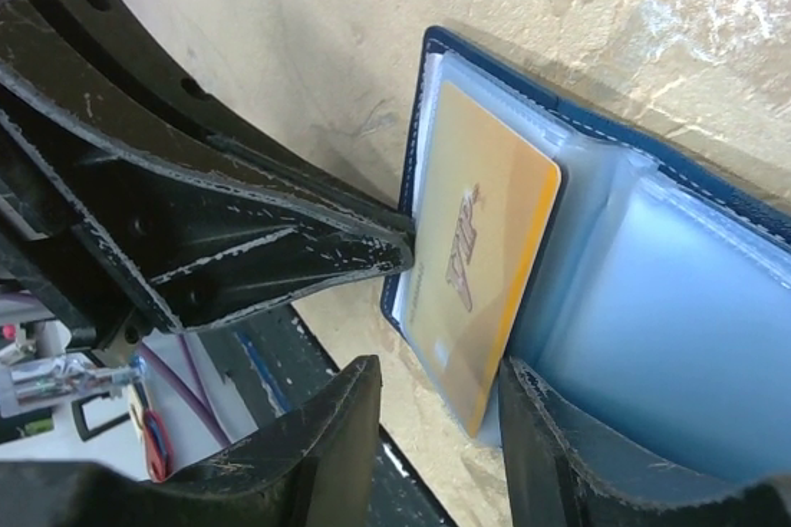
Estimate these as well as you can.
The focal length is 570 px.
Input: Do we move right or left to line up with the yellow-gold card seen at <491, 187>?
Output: right
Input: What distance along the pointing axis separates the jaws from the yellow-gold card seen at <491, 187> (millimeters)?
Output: 26
